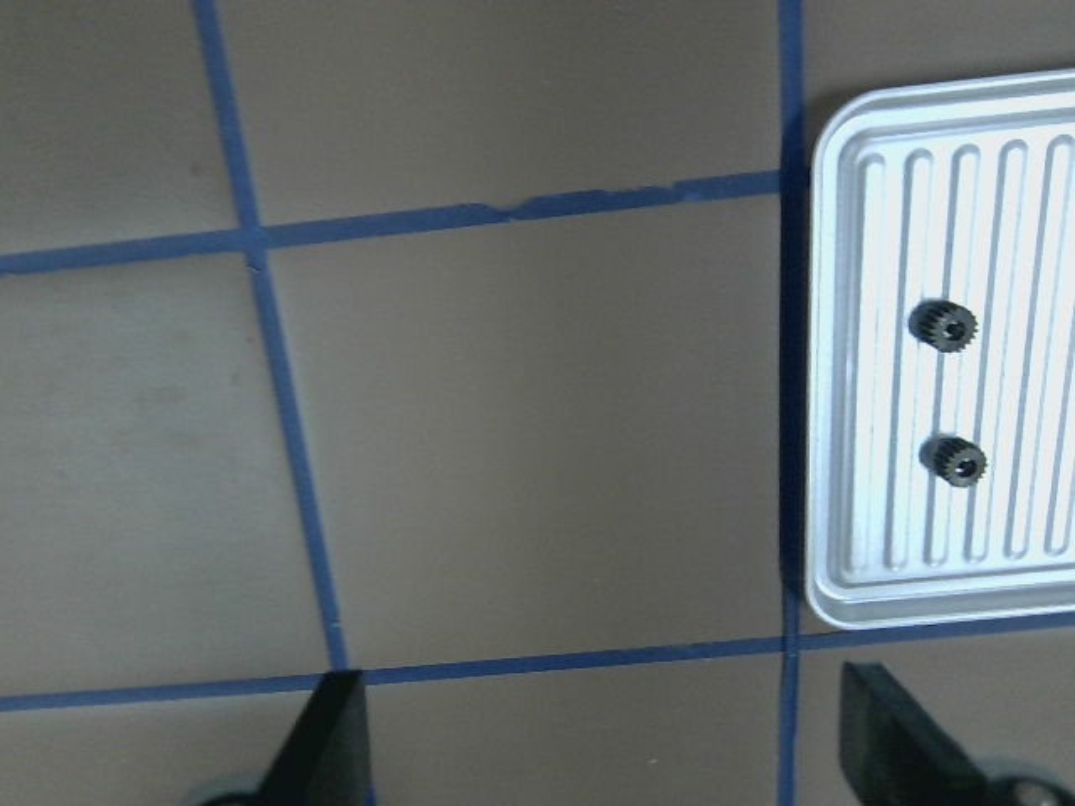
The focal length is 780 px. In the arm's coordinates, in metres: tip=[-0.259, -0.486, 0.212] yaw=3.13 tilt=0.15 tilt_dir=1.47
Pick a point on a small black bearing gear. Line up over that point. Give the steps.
Small black bearing gear: at (943, 323)
Spot straight below the gripper: (571, 401)
Gap right in the picture: about 0.169 m
Gap up in the picture: about 0.038 m
Picture right, in the arm's axes = (cos(yaw), sin(yaw)) = (cos(3.13), sin(3.13)) = (-1.000, 0.012)
Picture up, in the arm's axes = (-sin(yaw), cos(yaw)) = (-0.012, -1.000)
Move = gap right * picture right + gap up * picture up = 0.169 * (-1.000, 0.012) + 0.038 * (-0.012, -1.000) = (-0.169, -0.036) m
Target = tip + move = (-0.259, -0.486) + (-0.169, -0.036) = (-0.428, -0.522) m
Distance to move = sqrt((-0.169)^2 + (-0.036)^2) = 0.173 m
Lined up before moving (within 0.02 m)? 0.173 >= 0.02, so no
